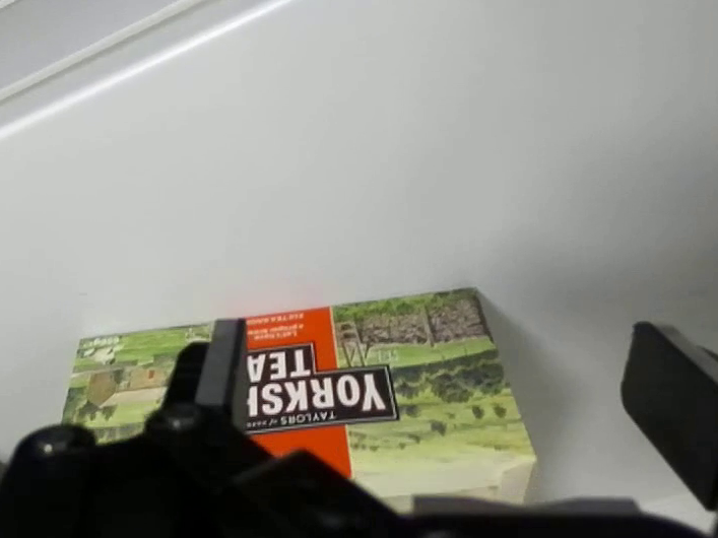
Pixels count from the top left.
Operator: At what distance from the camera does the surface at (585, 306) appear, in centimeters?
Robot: 47.4 centimeters.
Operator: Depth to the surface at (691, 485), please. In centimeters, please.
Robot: 14.4 centimeters.
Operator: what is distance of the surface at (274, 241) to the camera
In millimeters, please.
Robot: 403 millimeters.
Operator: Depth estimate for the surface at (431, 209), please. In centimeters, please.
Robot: 40.4 centimeters.
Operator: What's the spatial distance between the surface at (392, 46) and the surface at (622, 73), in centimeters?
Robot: 11.3 centimeters.
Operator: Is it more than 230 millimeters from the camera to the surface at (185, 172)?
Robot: Yes.
